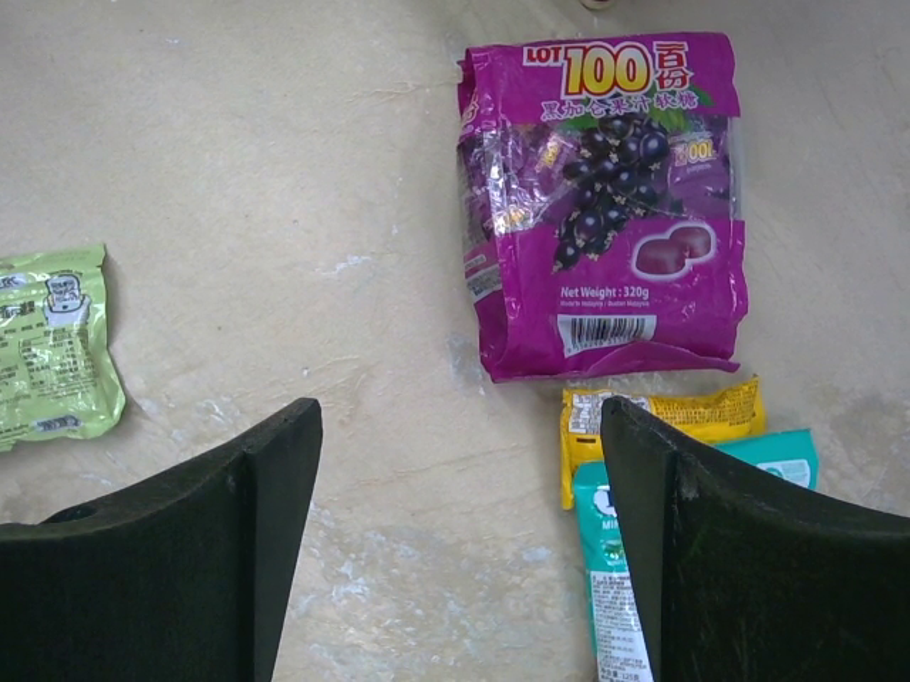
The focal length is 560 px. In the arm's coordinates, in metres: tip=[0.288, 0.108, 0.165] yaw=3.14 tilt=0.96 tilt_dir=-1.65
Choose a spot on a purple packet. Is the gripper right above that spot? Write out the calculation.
Purple packet: pixel (605, 199)
Where the gripper would land: (434, 394)
Error right in the image ≈ 0.075 m
Error up in the image ≈ 0.090 m
Image right, in the arm's axes = (cos(yaw), sin(yaw)) = (cos(3.14), sin(3.14)) = (-1.000, 0.002)
Image up, in the arm's axes = (-sin(yaw), cos(yaw)) = (-0.002, -1.000)
Move = error right × image right + error up × image up = 0.075 × (-1.000, 0.002) + 0.090 × (-0.002, -1.000) = (-0.075, -0.090) m
Target = tip + move = (0.288, 0.108) + (-0.075, -0.090) = (0.213, 0.018) m
Distance to move = √((-0.075)² + (-0.090)²) = 0.117 m
Lined up (within 0.02 m)? 0.117 ≥ 0.02, so no
